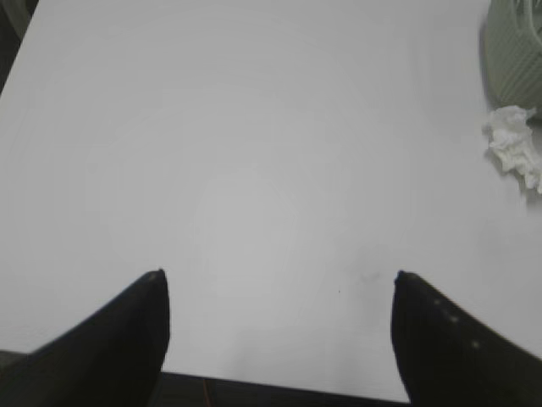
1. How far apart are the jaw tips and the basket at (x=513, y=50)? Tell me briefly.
13.3 in, roughly.
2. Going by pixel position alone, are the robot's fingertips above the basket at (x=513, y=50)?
No.
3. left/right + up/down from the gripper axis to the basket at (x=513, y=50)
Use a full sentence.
It's 7.7 in to the right and 2.4 in up in the gripper's frame.
